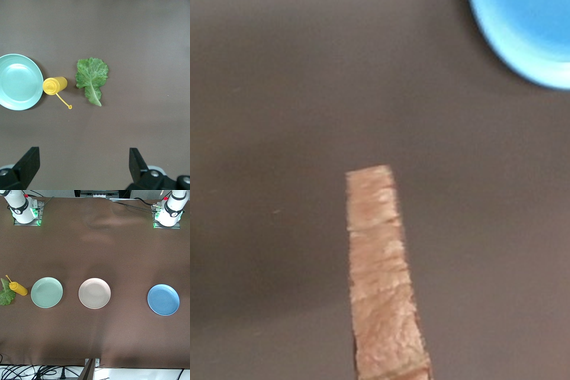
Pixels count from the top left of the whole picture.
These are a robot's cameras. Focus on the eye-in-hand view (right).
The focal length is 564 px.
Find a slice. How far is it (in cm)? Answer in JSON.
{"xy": [390, 357], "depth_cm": 13.3}
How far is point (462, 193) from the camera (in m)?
0.478
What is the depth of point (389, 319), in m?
0.143
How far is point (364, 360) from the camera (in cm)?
13.4
